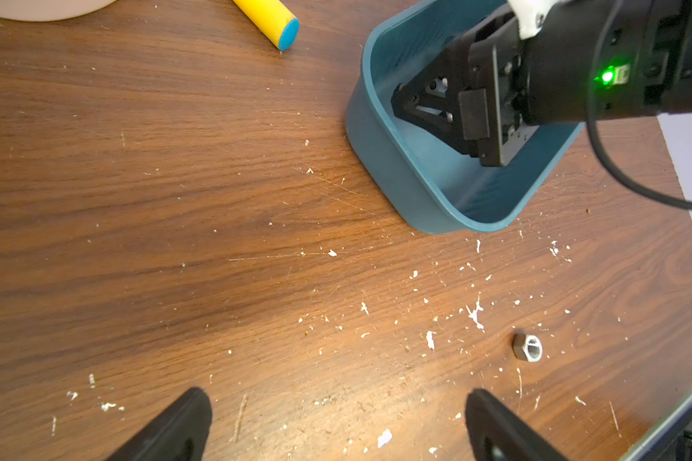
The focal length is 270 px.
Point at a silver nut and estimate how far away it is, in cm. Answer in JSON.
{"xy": [528, 347], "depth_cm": 27.5}
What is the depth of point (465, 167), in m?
0.288
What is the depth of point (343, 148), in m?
0.242
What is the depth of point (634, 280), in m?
0.369
